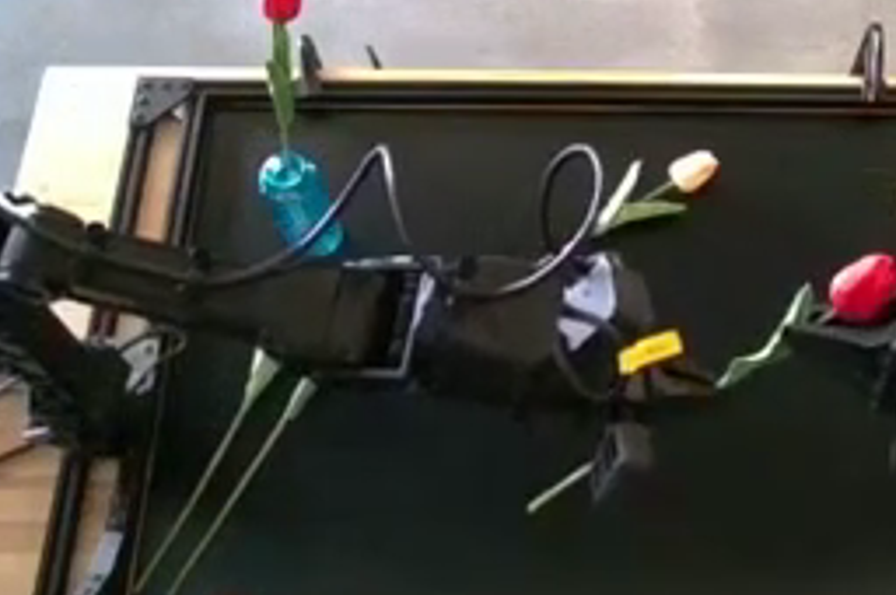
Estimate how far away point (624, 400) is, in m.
0.694
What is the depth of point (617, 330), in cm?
66.2
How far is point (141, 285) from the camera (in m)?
0.648
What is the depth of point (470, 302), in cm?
60.8
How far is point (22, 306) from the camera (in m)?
0.665
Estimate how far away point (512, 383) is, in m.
0.685
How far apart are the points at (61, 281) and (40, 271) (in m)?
0.013
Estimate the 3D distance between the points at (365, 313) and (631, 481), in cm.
18.7
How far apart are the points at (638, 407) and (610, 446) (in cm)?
5.1
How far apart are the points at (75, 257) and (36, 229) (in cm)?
2.7
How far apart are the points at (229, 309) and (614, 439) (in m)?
0.239
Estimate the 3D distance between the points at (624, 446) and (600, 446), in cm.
2.6
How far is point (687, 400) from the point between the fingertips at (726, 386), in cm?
3.1
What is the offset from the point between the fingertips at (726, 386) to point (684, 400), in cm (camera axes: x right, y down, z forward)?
-3.0, 0.8, -1.4
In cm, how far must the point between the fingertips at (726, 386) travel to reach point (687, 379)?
3.7
